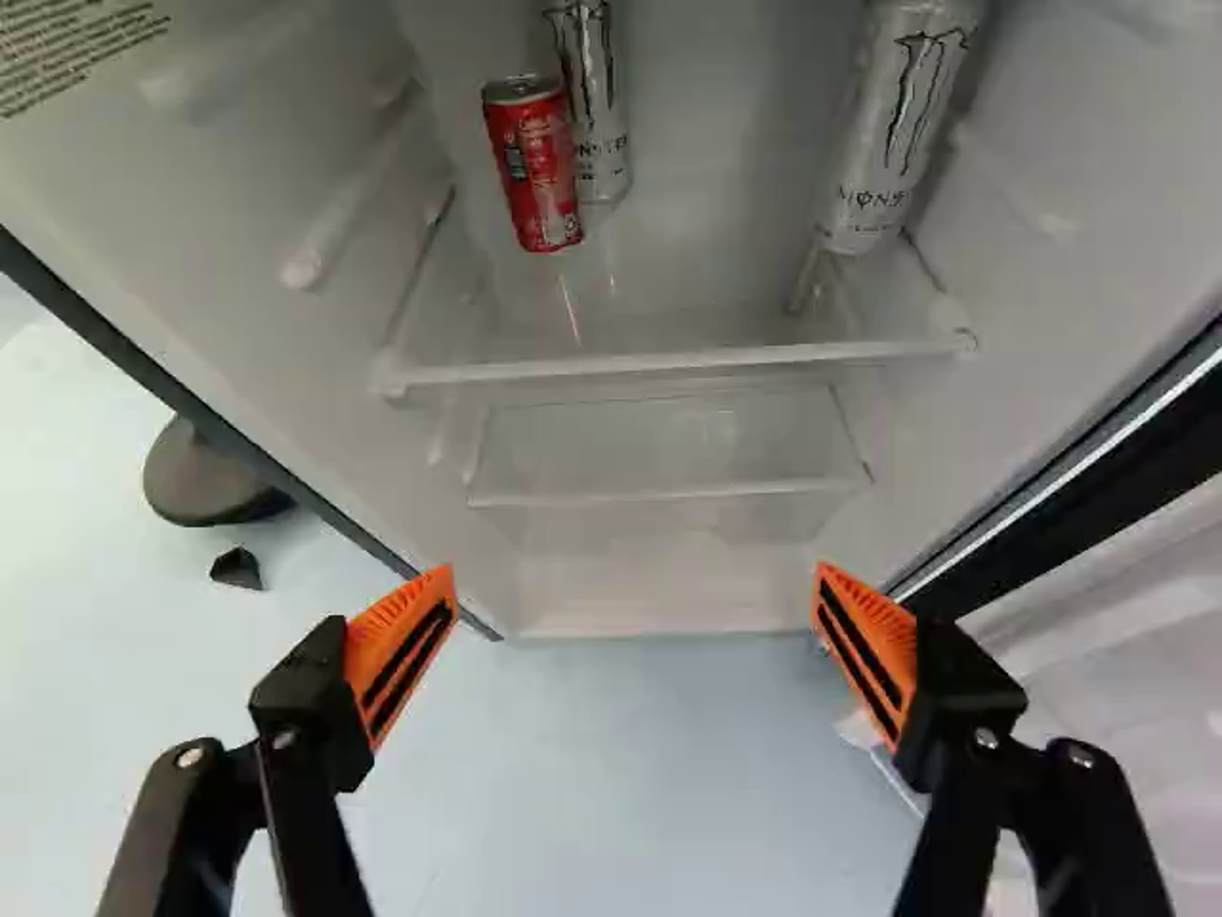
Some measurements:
1. Please work out how wide the red can at x=533, y=165 is. Report lengths in millimeters.
Approx. 54 millimetres
2. Which is the more distant of the tall can at x=600, y=117 and the shelf at x=669, y=360?
The tall can
